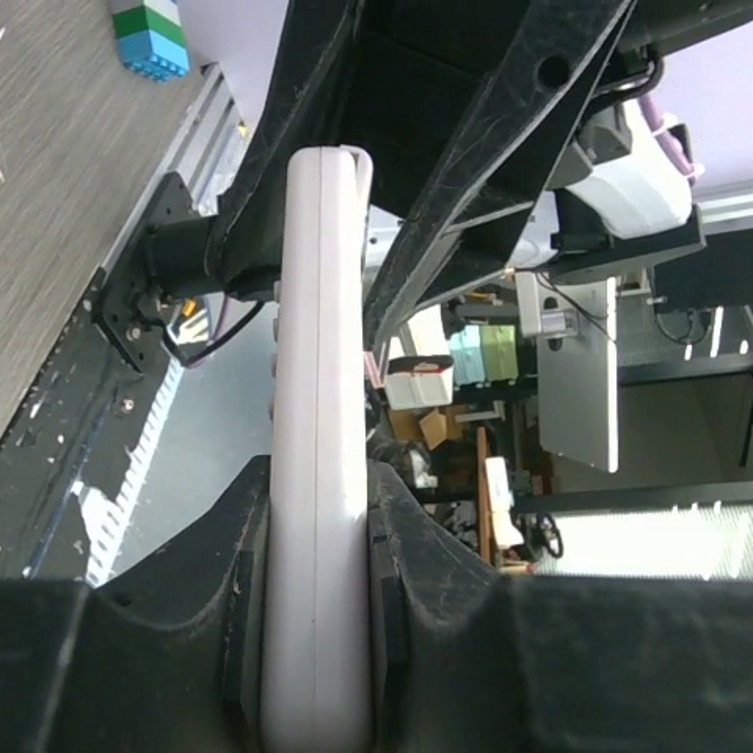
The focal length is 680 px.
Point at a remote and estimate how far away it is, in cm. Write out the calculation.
Position in the image: (319, 314)
Opposite edges: (272, 449), (364, 449)
Size in the image = 364 - 272 = 92 px
Real size ≈ 1.6 cm
Distance = focal length * real size / size in the image = 680 * 1.6 / 92 = 11.8 cm
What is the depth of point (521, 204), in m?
0.200
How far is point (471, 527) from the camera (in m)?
3.368
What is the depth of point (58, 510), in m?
0.429
